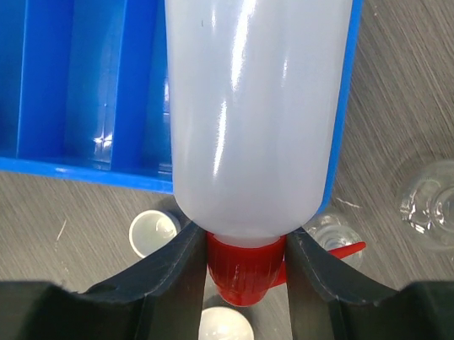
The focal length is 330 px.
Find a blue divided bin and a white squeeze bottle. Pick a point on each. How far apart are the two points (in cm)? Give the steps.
Blue divided bin: at (75, 102), depth ≈ 32.4 cm
White squeeze bottle: at (256, 50), depth ≈ 9.4 cm
Offset across the image ≈ 18.1 cm
Depth offset = 32.4 - 9.4 = 23.0 cm
Straight-line distance = √(offset across the image² + depth offset²) = √(18.1² + 23.0²) = 29.3 cm
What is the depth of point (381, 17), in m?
0.30
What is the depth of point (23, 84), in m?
0.27
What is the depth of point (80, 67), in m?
0.32
